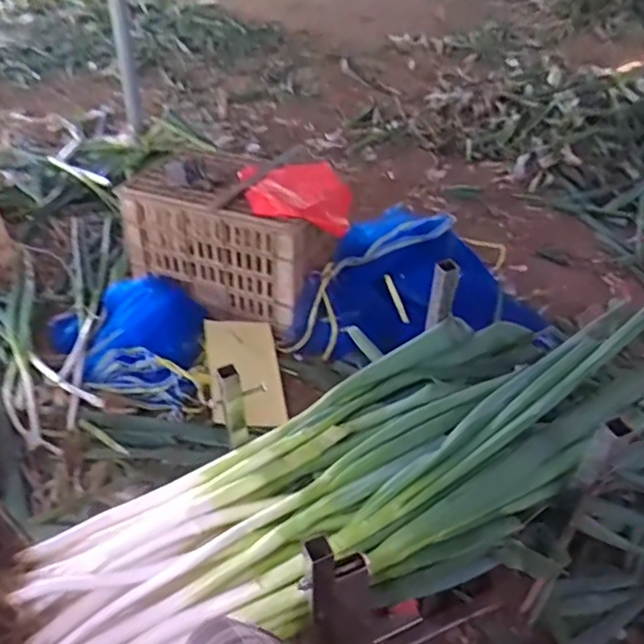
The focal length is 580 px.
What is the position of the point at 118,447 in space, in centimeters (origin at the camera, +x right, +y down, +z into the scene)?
(-41.1, 25.4, 113.7)

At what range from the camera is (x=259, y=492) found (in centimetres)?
77.3

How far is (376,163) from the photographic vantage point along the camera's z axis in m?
2.225

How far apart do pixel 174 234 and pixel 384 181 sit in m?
1.032

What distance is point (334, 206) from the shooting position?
4.807ft

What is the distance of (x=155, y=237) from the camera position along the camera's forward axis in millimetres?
1426

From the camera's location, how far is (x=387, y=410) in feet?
2.682

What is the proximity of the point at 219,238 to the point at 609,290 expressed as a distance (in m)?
1.108

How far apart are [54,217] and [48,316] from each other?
1.471ft

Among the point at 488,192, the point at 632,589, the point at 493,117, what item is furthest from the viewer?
the point at 493,117

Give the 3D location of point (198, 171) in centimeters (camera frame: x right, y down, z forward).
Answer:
(-30.0, -36.0, 142.7)

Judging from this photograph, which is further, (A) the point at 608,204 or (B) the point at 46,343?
(A) the point at 608,204

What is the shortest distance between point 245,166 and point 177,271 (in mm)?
310

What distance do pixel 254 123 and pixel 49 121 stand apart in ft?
2.811

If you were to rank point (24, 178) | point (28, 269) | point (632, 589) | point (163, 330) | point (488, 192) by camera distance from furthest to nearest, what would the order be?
point (488, 192) > point (24, 178) > point (28, 269) > point (163, 330) > point (632, 589)

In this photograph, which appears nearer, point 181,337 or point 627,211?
point 181,337

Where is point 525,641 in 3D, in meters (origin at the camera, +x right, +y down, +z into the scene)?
(0.325, 0.511, 0.908)

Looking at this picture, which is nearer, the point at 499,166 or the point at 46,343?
the point at 46,343

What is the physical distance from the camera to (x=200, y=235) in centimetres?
138.1

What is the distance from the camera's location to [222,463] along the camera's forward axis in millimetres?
818

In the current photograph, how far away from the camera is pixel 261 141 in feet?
8.319

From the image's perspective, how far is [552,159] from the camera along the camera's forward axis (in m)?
2.199

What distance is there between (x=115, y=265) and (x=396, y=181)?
3.607 feet
